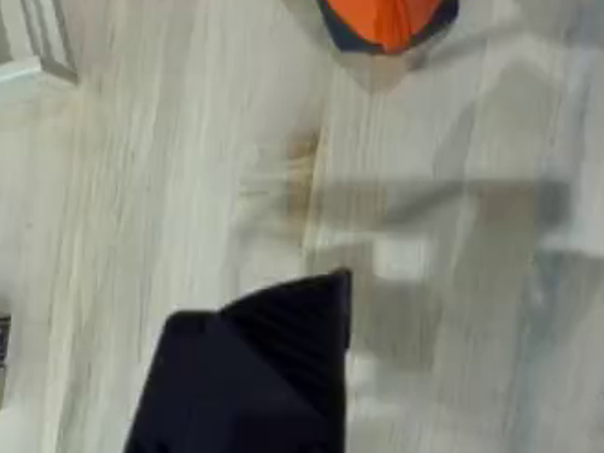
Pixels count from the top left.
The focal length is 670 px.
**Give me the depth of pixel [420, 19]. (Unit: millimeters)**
Around 369 mm

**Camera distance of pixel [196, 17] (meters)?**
Around 0.431 m

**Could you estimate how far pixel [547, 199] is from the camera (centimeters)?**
Around 39.5 cm

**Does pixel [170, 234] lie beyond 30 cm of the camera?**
Yes

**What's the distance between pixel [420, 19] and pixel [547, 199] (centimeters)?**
Around 13.1 cm

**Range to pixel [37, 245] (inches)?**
Around 17.8 in

